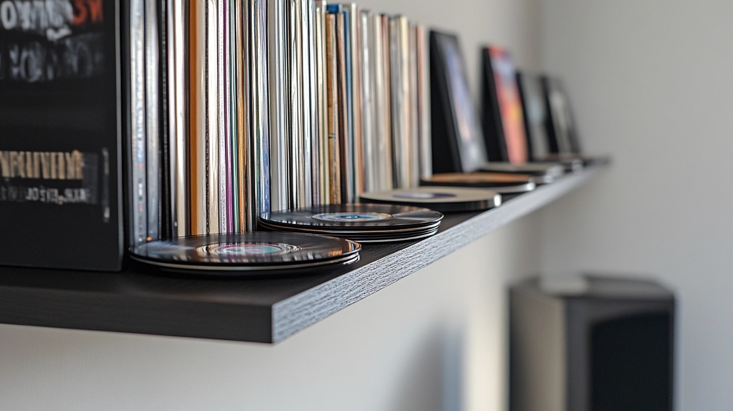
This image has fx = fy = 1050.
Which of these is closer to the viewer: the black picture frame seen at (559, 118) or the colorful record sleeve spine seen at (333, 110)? The colorful record sleeve spine.
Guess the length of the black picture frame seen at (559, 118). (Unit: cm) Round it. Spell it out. Thirty-two centimetres.
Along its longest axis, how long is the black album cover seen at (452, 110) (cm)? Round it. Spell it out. Thirty-four centimetres.
